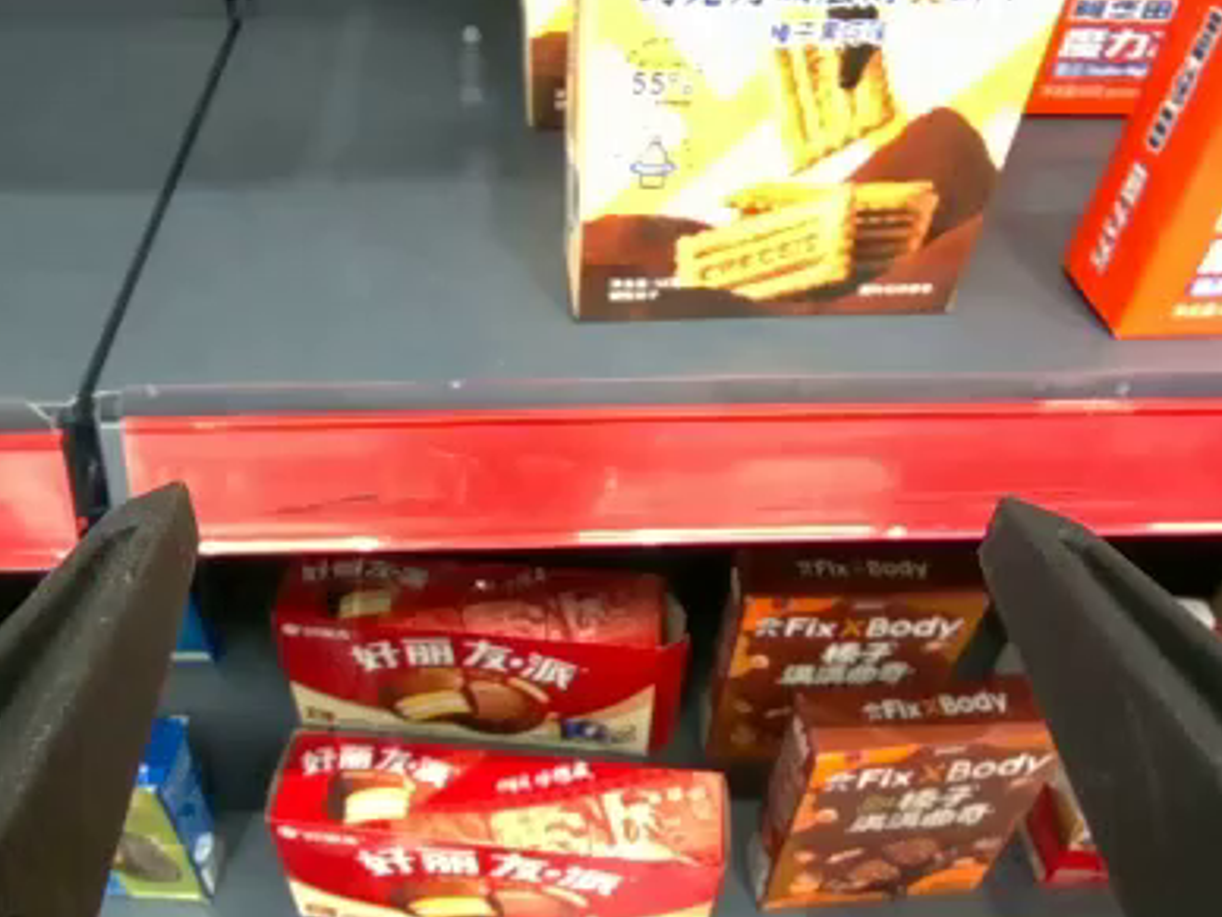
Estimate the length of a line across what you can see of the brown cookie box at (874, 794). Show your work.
True size ~ 14.2 cm
Edges: (767, 804), (1047, 779)
Apparent size = sqrt((1047 - 767)**2 + (804 - 779)**2) = 281 px
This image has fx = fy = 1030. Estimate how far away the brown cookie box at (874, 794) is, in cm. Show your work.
Distance from the camera = focal length * true size / apparent size = 1030 * 14.2 / 281 = 52.0 cm
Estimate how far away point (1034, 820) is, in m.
0.606
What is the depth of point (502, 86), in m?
0.378
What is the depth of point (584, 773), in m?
0.512
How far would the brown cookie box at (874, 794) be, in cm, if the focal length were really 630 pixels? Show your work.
Distance from the camera = focal length * true size / apparent size = 630 * 14.2 / 281 = 31.8 cm
